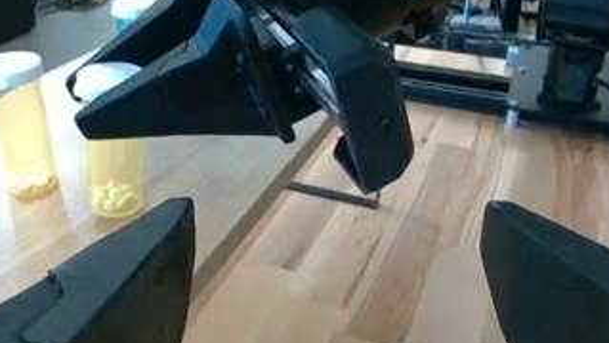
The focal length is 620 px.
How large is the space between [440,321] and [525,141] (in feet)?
0.946

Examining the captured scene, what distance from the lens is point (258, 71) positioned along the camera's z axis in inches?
8.94

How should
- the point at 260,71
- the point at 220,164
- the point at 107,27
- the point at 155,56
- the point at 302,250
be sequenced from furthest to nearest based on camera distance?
the point at 107,27 → the point at 302,250 → the point at 220,164 → the point at 155,56 → the point at 260,71

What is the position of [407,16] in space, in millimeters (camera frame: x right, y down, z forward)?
(40, -60, 237)

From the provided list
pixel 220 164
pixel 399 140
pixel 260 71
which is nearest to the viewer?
pixel 399 140

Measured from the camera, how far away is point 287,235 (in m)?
0.501

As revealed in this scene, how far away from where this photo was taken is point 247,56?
225 millimetres

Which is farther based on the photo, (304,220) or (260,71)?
(304,220)

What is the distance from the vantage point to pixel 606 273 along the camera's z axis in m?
0.079

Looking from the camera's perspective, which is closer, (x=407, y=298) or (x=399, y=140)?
(x=399, y=140)

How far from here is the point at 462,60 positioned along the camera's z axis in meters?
0.836

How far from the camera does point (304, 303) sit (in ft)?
1.425

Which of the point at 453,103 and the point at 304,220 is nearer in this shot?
the point at 304,220

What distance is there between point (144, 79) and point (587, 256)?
181 mm

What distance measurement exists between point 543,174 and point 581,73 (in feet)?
0.460

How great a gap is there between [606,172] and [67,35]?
126.16 inches

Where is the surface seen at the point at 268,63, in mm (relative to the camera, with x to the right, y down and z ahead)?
(-14, -40, 228)

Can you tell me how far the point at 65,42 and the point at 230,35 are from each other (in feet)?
10.760

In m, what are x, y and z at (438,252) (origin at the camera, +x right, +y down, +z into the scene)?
(0.102, 0.062, 0.484)

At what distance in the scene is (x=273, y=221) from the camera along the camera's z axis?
516mm

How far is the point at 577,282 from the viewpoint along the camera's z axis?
8.0 centimetres

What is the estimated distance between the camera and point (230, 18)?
21.9cm

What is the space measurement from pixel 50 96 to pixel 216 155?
0.416ft
